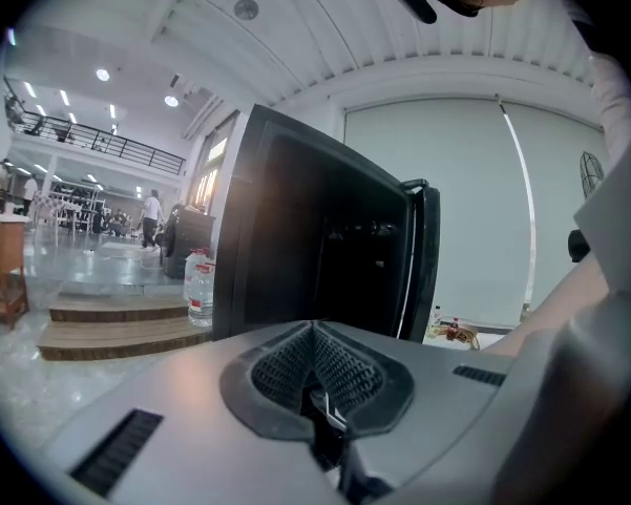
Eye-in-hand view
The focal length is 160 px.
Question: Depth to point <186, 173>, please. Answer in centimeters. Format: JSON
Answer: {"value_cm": 451.4}

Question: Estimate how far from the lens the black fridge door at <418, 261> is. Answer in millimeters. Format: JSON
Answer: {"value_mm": 315}

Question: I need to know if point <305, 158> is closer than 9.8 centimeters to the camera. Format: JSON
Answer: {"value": false}

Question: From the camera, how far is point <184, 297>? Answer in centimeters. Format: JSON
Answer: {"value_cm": 132.9}

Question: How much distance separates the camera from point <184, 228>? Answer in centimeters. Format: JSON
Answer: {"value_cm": 163.9}

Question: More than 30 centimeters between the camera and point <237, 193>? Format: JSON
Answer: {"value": false}

